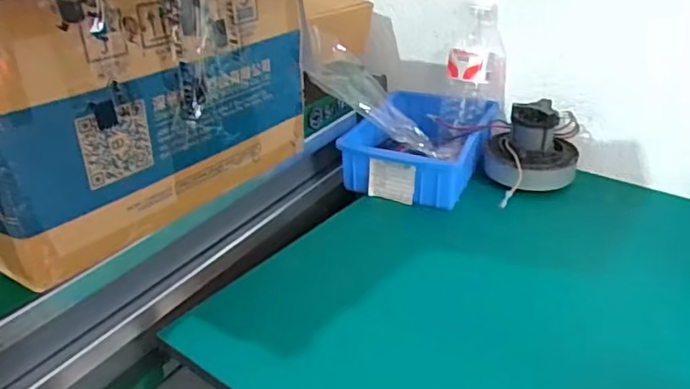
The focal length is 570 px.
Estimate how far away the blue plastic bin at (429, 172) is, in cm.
84.6
